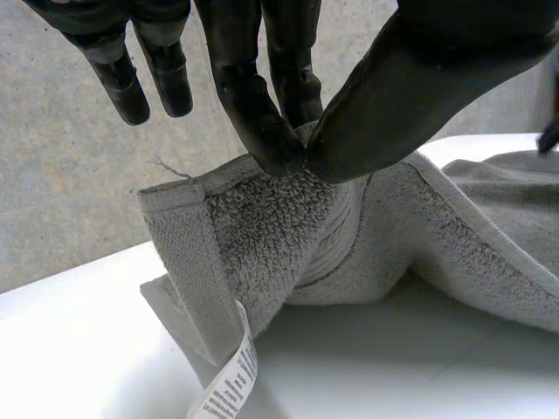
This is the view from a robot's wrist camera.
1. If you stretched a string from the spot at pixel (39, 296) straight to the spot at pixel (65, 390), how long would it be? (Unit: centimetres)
26.6 centimeters
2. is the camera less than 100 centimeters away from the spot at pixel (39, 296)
yes
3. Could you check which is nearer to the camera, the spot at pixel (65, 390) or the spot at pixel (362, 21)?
the spot at pixel (65, 390)
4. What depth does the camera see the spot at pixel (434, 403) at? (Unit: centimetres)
21.6 centimeters
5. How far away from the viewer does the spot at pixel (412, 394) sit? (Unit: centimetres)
22.5 centimeters
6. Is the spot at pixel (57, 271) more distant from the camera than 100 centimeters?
no
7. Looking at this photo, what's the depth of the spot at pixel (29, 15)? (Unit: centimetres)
51.0 centimeters
